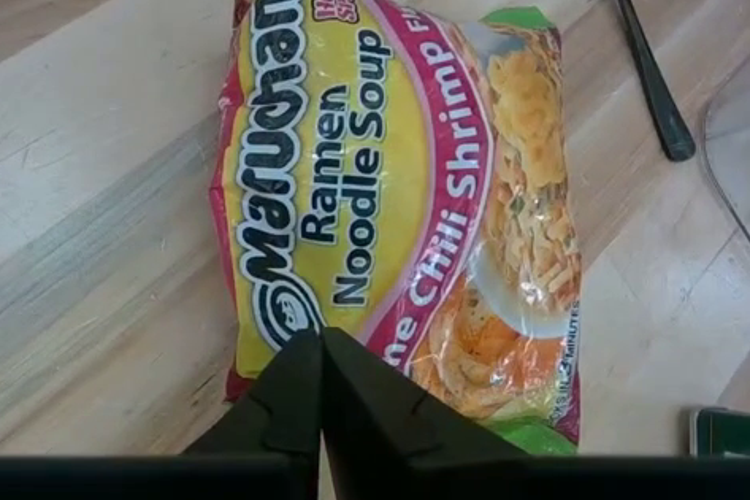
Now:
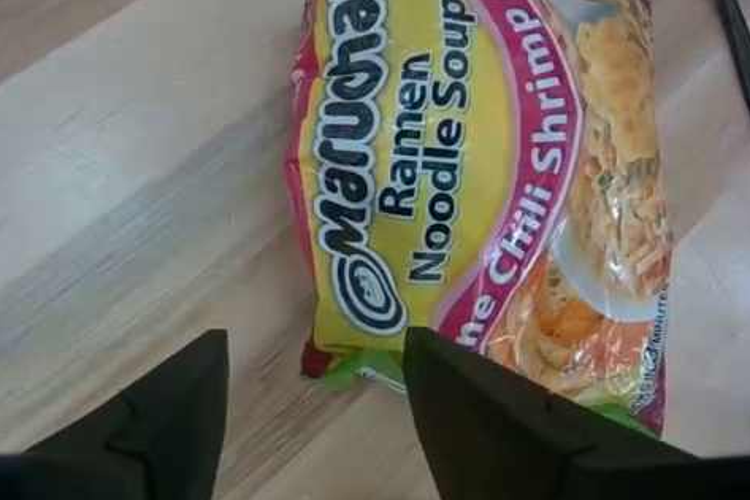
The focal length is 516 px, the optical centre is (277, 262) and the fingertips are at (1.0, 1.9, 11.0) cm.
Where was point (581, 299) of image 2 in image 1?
[498, 318]
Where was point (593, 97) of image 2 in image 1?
[504, 127]
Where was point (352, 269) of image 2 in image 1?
[275, 295]
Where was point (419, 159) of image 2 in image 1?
[339, 187]
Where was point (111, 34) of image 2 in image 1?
[36, 60]
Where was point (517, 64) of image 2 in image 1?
[431, 95]
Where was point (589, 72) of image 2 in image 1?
[499, 102]
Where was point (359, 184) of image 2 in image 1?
[281, 212]
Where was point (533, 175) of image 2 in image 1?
[449, 201]
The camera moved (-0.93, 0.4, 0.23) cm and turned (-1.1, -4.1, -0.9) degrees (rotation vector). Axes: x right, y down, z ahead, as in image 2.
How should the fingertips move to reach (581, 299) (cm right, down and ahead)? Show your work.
In image 1: (498, 318)
Lens distortion: small
Corrected for the turn = (498, 318) rotated by (1.1, 4.1, 0.9) degrees = (542, 314)
Disparity in x = 542 - 581 = -39 px
Pixels from centre = 542 - 277 = 265 px
Depth = (focal length * move right - pixels from centre * move ahead) / disparity = (516 * (-0.93) - 265 * 0.23) / (-39) = (-479.88 - 60.95) / (-39) = -540.83 / (-39) = 13.9 cm
Right of the camera = (x - centre x) * depth / focal length = (581 - 277) * 13.9 / 516 = 8.2 cm
Down from the camera = (y - centre y) * depth / focal length = (299 - 262) * 13.9 / 516 = 1.0 cm
Offset = (right, down, depth) - fingertips = (8.2, 1.0, 13.9) - (1.0, 1.9, 11.0) = (7.2, -0.9, 2.9) cm
If I closed now, would that point be between the fingertips? no
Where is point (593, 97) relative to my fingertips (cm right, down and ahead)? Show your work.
In image 1: (504, 127)
Lens distortion: small
Corrected for the turn = (504, 127) rotated by (1.1, 4.1, 0.9) degrees = (553, 115)
Disparity in x = 553 - 593 = -40 px
Pixels from centre = 553 - 277 = 276 px
Depth = (focal length * move right - pixels from centre * move ahead) / disparity = (516 * (-0.93) - 276 * 0.23) / (-40) = (-479.88 - 63.48) / (-40) = -543.36 / (-40) = 13.6 cm
Right of the camera ≈ 8.5 cm
Down from the camera ≈ -4.4 cm
Offset = (right, down, depth) - fingertips = (8.5, -4.4, 13.6) - (1.0, 1.9, 11.0) = (7.5, -6.3, 2.6) cm
If I closed now, would that point be between the fingertips? no
